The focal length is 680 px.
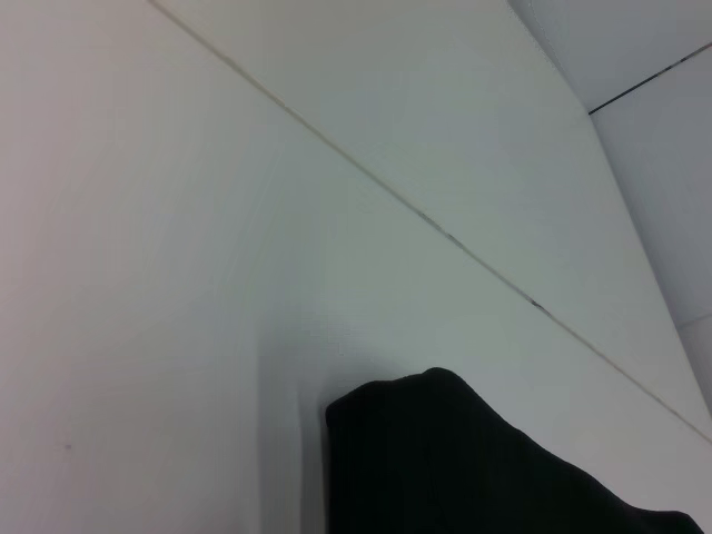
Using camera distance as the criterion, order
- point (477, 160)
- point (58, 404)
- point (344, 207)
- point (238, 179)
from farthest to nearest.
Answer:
point (477, 160) → point (344, 207) → point (238, 179) → point (58, 404)

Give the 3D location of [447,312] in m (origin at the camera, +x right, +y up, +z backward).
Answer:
(0.053, -0.022, -0.359)

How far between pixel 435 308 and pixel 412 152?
0.116m

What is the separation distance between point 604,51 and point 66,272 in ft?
3.199

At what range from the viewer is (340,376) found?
25.8cm

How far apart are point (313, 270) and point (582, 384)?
0.288 meters

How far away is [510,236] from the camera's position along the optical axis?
501 millimetres

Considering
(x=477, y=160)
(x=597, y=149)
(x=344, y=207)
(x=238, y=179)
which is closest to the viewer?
(x=238, y=179)

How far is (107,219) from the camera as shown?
200 mm

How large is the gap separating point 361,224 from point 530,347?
0.171m

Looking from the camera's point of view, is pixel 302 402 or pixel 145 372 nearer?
pixel 145 372

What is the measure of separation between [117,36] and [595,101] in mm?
941

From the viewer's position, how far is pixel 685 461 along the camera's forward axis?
2.024 ft

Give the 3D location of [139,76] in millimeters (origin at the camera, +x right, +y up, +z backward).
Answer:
(-74, 69, -242)

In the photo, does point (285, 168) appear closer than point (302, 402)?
No

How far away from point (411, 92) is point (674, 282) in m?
0.594

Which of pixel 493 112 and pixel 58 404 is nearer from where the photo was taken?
pixel 58 404

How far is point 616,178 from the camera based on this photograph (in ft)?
3.287

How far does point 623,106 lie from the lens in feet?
3.373

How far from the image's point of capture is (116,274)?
0.637 ft

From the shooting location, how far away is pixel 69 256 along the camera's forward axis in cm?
18.4

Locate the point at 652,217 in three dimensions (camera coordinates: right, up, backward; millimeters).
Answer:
(421, 74, -946)

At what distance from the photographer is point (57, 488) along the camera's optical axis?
15.4 cm
